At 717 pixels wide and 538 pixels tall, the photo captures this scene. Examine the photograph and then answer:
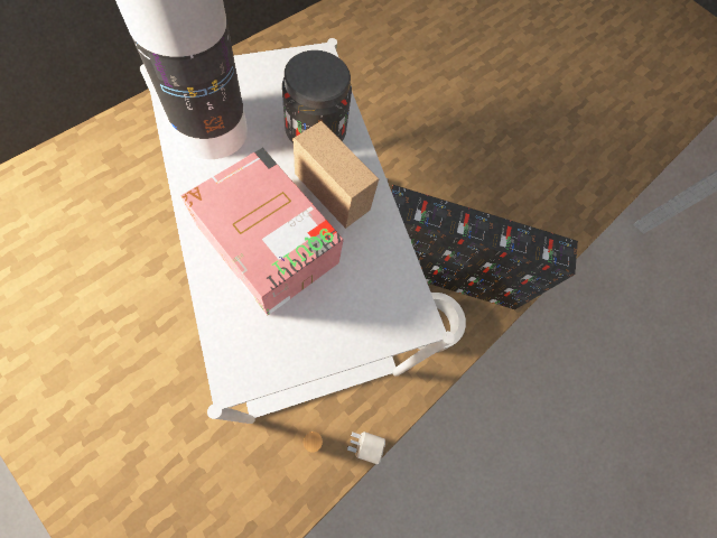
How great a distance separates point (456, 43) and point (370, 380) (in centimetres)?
86.0

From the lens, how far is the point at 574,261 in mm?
646

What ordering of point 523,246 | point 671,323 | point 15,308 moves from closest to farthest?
point 523,246 < point 15,308 < point 671,323

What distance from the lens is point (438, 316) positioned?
0.485 metres

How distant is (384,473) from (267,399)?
3.345 ft

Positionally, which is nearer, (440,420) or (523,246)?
(523,246)

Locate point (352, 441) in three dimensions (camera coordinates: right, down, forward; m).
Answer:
(-0.010, 0.274, 0.674)

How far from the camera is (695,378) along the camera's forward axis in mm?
1814

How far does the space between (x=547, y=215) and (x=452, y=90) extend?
1.226 ft

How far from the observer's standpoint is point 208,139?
0.489 meters

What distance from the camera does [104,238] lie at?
781 mm

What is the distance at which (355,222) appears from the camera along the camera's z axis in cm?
51.6

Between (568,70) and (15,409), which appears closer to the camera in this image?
(15,409)

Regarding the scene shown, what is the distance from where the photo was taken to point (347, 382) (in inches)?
28.67

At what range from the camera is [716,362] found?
1.851 metres

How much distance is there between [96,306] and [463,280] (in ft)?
2.120

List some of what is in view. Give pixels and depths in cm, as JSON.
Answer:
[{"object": "box", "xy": [334, 174], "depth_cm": 45.4}, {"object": "jar", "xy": [316, 93], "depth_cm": 46.0}]

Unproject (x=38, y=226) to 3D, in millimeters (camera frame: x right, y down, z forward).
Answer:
(-584, -77, 774)
